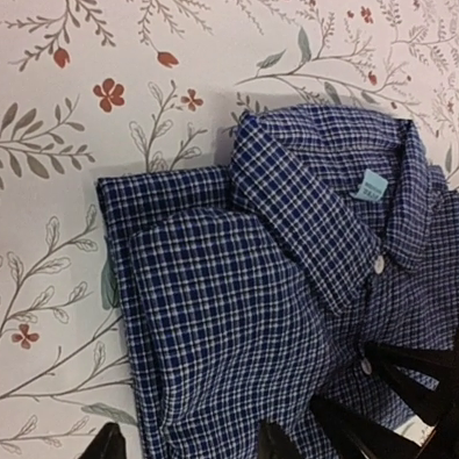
A person stands in front of the camera, facing it. Which of their hands, right or left, is nearer to the collar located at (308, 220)?
Answer:
left
Would it be wrong to say the gripper is to the left of the collar in the wrist camera image?
Answer:
no
